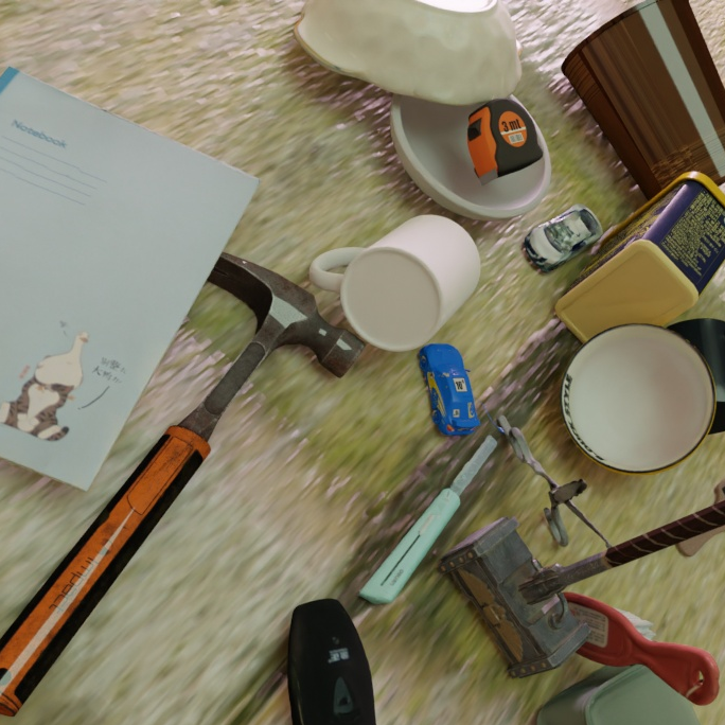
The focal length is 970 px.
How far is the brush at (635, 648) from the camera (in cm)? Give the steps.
Opposite edges: (570, 609), (719, 672)
Real size across the view: about 10.4 cm
Apparent size = sqrt((719 - 570)^2 + (672 - 609)^2) = 162 px
Depth = focal length * real size / apparent size = 970 * 10.4 / 162 = 62.3 cm
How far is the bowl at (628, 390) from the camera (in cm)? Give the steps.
Opposite edges: (560, 400), (716, 400)
Real size across the view: about 12.2 cm
Apparent size = 716 - 560 = 156 px
Depth = focal length * real size / apparent size = 970 * 12.2 / 156 = 75.9 cm
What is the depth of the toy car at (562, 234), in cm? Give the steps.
Opposite edges: (527, 259), (596, 216)
Real size across the view: about 7.1 cm
Apparent size = sqrt((596 - 527)^2 + (259 - 216)^2) = 81 px
Depth = focal length * real size / apparent size = 970 * 7.1 / 81 = 85.0 cm
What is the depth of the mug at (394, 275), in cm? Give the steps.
Opposite edges: (342, 311), (479, 256)
Real size across the view: about 10.5 cm
Apparent size = sqrt((479 - 342)^2 + (311 - 256)^2) = 148 px
Depth = focal length * real size / apparent size = 970 * 10.5 / 148 = 68.8 cm
